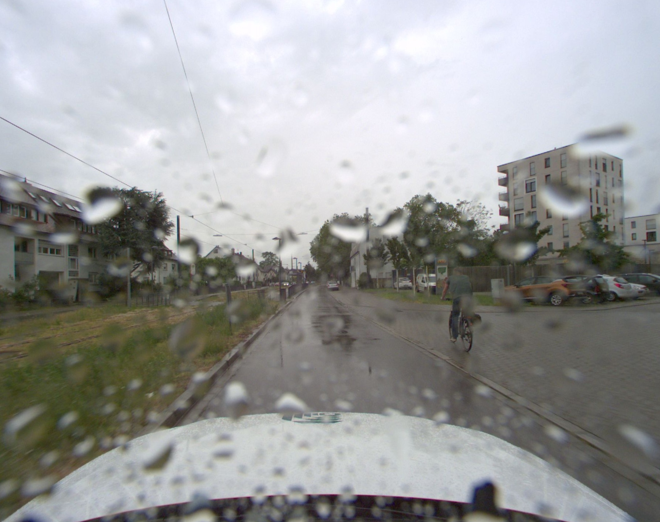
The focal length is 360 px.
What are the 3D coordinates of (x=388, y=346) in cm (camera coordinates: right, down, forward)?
(129, 189, 802)

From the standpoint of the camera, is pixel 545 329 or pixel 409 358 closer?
pixel 409 358

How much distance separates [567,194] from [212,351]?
6899cm

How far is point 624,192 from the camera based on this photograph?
69174 mm

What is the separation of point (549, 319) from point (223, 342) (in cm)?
1054

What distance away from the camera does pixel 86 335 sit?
11.0 metres

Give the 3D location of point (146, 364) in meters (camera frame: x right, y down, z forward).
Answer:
(-3.25, 1.81, 6.04)

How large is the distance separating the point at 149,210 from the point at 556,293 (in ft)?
122

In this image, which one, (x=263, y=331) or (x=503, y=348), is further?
(x=263, y=331)

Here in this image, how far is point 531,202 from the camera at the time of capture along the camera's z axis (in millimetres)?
65886

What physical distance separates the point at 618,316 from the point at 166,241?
139 ft

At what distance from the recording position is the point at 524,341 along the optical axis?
8021 millimetres

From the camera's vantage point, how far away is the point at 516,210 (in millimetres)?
67983

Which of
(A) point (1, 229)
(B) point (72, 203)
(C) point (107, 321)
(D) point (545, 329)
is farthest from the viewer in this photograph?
(B) point (72, 203)

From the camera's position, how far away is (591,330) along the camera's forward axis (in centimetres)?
932

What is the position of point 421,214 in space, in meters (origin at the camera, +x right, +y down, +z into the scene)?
(19.61, -9.85, 79.69)

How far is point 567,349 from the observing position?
7.12m

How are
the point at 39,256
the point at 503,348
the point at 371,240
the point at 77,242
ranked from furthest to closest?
the point at 371,240 → the point at 77,242 → the point at 39,256 → the point at 503,348

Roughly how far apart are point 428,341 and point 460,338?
2.07 metres

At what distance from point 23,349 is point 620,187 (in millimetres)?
85480

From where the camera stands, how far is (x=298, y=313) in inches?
648

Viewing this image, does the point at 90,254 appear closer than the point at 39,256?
No

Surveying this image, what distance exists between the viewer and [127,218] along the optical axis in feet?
123
